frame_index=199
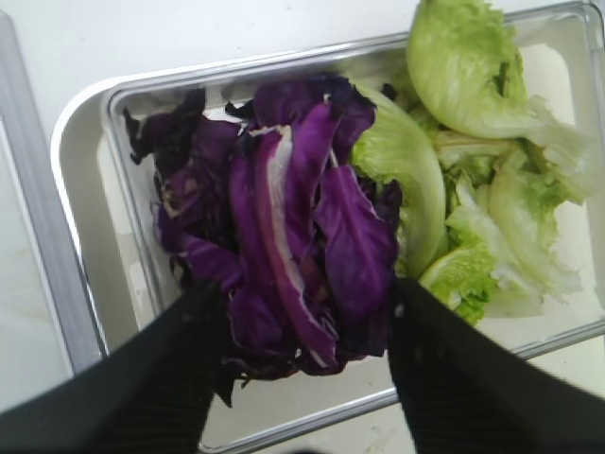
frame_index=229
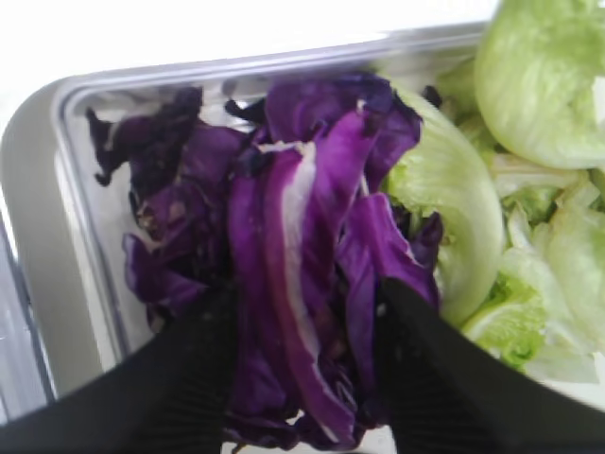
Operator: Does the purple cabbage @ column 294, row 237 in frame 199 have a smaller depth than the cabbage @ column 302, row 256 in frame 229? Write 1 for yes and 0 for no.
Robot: 0
